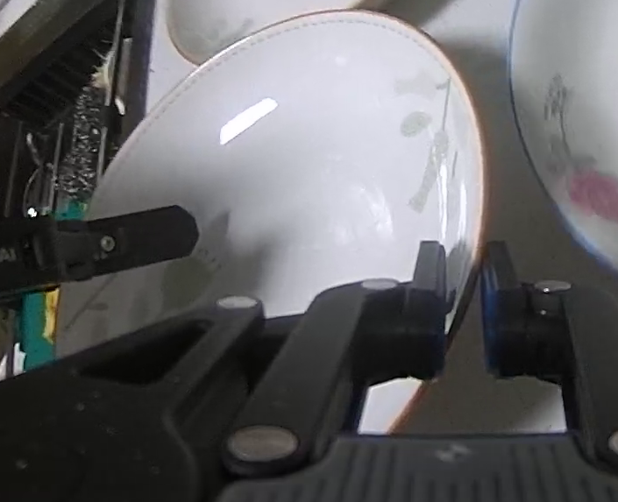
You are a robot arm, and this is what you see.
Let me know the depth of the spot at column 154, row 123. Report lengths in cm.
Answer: I'd estimate 23.1 cm.
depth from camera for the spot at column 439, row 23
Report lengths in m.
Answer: It's about 0.264 m away.
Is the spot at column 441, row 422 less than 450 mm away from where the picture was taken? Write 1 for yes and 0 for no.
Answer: 1
